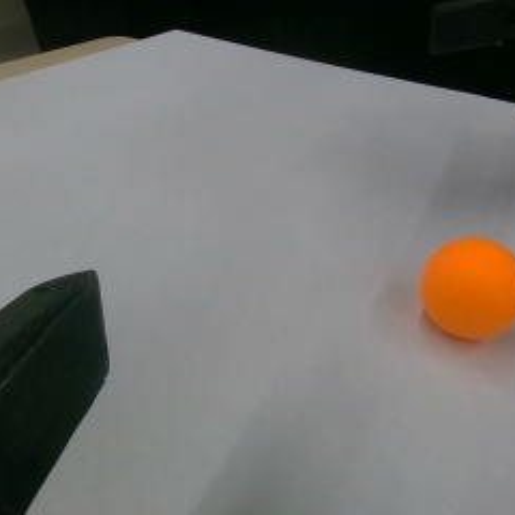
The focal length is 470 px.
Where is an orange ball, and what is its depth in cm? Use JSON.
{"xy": [473, 277], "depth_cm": 17.0}
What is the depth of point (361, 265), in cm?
22.6
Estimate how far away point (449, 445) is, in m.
0.15
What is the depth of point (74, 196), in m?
0.26
